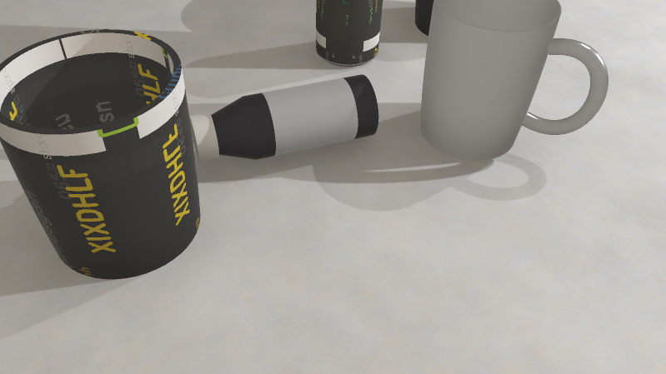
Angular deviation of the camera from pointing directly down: 47°
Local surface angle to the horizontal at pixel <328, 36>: 90°
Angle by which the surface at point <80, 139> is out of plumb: 0°
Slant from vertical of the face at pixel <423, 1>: 5°
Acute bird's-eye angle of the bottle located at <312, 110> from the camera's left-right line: 20°
